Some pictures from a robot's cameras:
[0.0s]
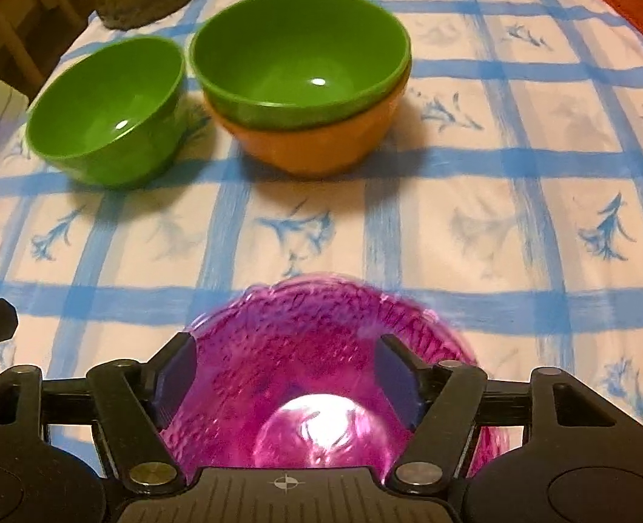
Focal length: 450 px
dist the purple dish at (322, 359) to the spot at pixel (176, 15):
48 centimeters
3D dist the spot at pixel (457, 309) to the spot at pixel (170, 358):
21 centimeters
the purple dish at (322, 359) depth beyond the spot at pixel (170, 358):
15 centimeters
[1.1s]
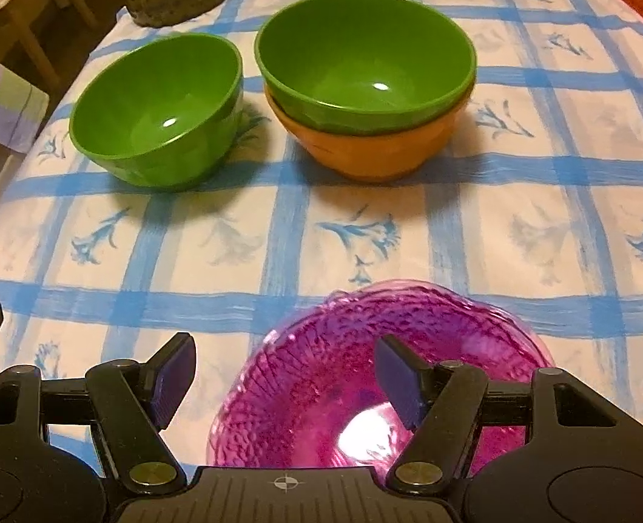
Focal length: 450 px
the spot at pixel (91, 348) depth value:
30 centimeters
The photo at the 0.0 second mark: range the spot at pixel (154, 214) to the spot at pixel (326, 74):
18 centimeters
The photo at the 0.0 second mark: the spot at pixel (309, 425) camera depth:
25 centimeters
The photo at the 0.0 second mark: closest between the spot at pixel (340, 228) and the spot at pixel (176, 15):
The spot at pixel (340, 228)
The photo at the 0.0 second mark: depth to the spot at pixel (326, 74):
34 centimeters
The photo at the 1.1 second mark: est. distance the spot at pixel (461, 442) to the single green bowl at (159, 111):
38 centimeters
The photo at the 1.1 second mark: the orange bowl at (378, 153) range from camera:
27 centimeters
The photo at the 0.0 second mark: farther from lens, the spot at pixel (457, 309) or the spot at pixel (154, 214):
The spot at pixel (154, 214)
